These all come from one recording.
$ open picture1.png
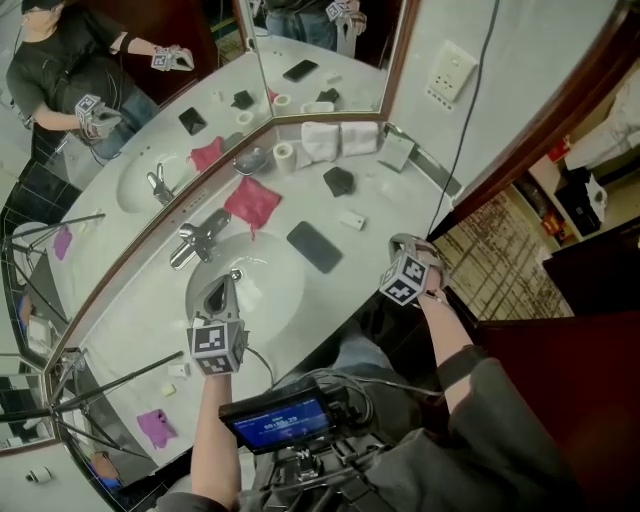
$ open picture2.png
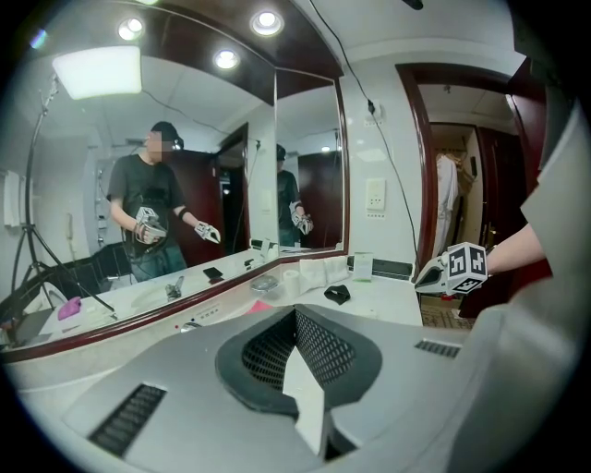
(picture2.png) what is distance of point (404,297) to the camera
roughly 46 centimeters
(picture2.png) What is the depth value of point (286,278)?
roughly 53 centimeters
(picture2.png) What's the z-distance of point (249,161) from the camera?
roughly 108 centimeters
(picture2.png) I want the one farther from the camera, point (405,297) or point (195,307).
point (405,297)
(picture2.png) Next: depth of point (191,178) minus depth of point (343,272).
roughly 65 centimeters
